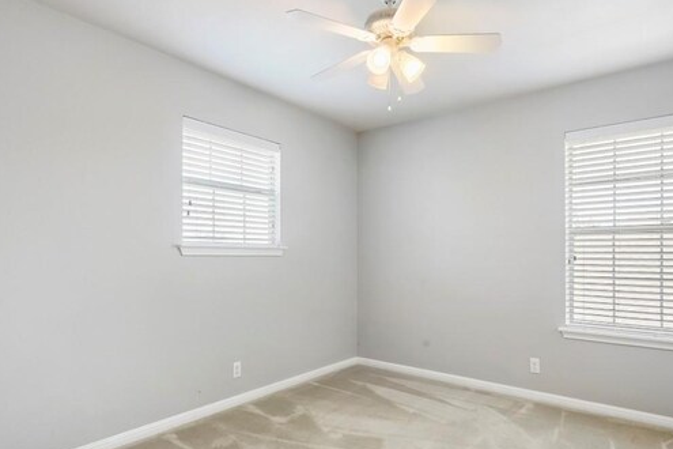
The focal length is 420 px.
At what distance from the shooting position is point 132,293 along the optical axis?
282 centimetres

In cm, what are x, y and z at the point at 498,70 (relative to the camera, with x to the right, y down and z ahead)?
(122, -115, 319)

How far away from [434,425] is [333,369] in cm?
157

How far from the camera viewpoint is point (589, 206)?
330 centimetres

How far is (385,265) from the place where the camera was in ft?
14.8

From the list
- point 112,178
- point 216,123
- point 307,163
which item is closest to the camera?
point 112,178

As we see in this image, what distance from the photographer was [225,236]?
11.3 feet

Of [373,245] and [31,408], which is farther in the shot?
[373,245]

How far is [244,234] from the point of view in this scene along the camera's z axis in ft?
11.8

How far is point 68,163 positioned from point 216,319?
1.47 meters

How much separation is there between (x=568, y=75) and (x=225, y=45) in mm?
2568

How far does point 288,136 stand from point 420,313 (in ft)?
7.09

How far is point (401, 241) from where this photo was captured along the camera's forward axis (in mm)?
4417

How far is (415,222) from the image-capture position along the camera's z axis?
4323 millimetres

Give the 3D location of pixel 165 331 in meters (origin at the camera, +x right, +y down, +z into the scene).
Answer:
(-1.20, 0.75, 2.99)

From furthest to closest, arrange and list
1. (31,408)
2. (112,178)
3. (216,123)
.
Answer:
(216,123) → (112,178) → (31,408)

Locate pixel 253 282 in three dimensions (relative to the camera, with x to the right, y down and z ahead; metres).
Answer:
(-0.70, 0.50, 3.62)

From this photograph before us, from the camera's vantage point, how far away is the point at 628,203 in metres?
3.11

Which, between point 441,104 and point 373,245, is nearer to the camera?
point 441,104

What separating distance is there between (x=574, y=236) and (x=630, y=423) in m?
1.43

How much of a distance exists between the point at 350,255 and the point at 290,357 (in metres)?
1.31

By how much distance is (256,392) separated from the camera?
355 cm
